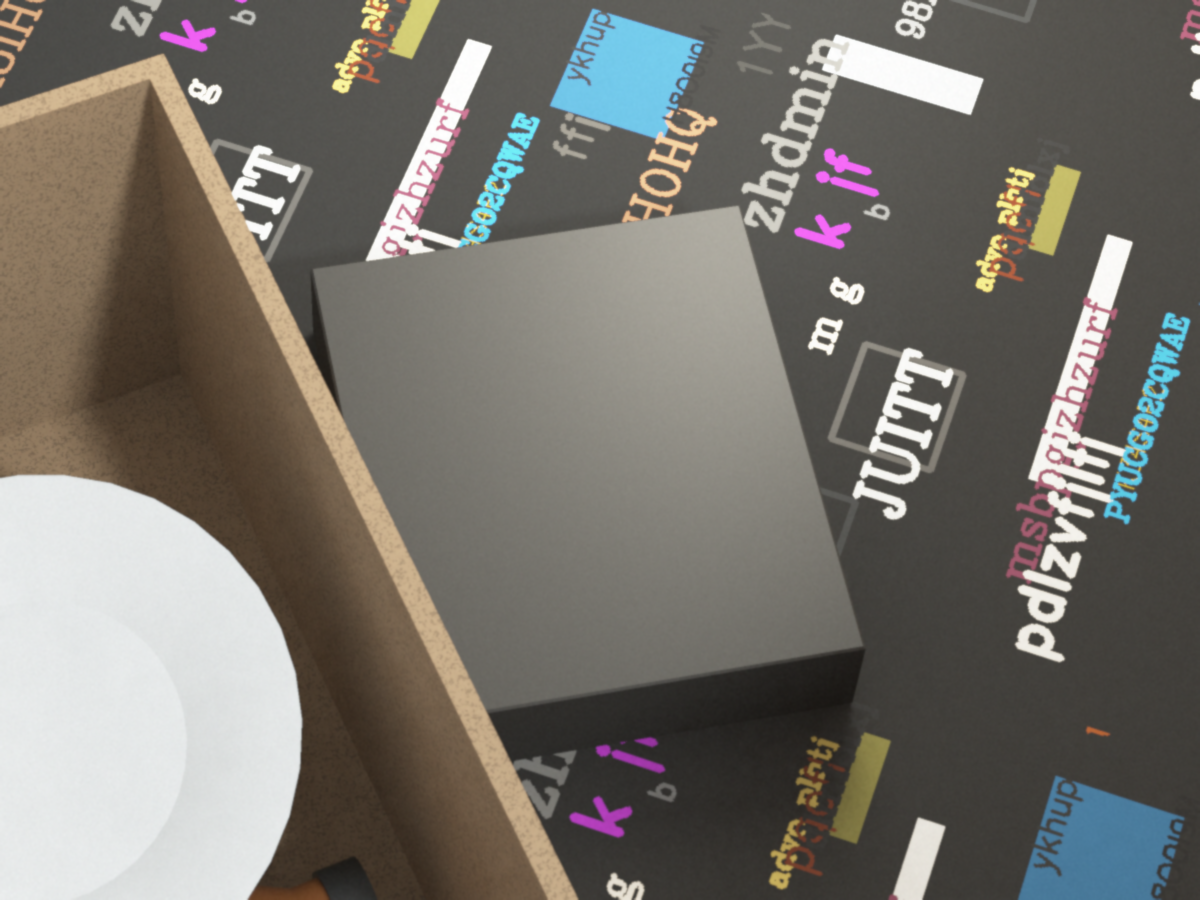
the surface at (224,681) distance from viewpoint	1009 mm
relative depth the surface at (528,150) wrt the surface at (401,705)	232 mm
sensor-to-box at (598,476) distance	1123 mm
the surface at (170,227) distance from viewpoint	1093 mm
the surface at (264,647) / the box at (598,476) distance	159 mm
